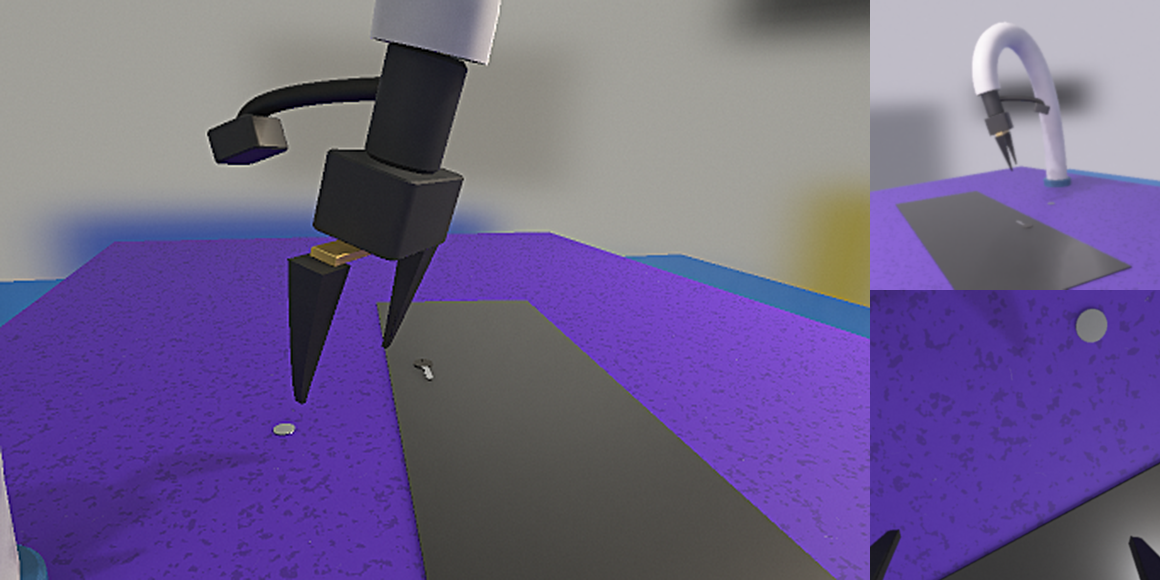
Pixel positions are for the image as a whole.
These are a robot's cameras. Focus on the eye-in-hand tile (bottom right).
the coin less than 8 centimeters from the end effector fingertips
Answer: No.
